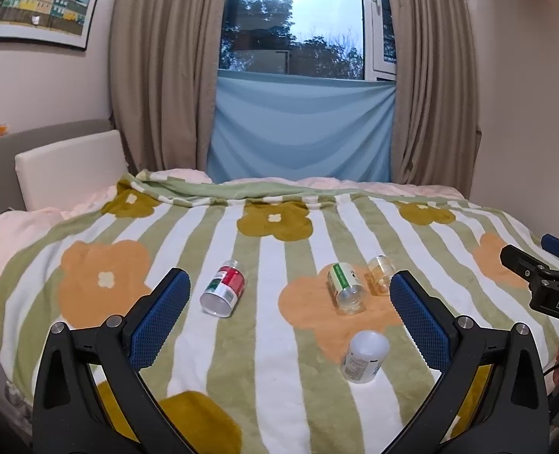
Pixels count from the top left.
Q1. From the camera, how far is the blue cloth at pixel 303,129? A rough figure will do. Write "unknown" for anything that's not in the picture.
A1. Looks like 1242 millimeters.

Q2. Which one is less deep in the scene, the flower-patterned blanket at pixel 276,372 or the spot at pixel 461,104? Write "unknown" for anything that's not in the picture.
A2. Should be the flower-patterned blanket at pixel 276,372.

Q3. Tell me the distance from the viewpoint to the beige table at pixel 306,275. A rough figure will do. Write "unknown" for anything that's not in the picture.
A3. unknown

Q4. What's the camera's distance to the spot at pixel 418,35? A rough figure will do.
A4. Approximately 831 millimeters.

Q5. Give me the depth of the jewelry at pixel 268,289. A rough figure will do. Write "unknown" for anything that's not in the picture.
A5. unknown

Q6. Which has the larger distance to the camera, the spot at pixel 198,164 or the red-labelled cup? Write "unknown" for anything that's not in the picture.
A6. That's the spot at pixel 198,164.

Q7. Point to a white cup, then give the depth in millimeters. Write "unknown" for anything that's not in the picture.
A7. 365,356, 286 millimeters

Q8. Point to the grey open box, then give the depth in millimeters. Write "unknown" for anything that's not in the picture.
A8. unknown

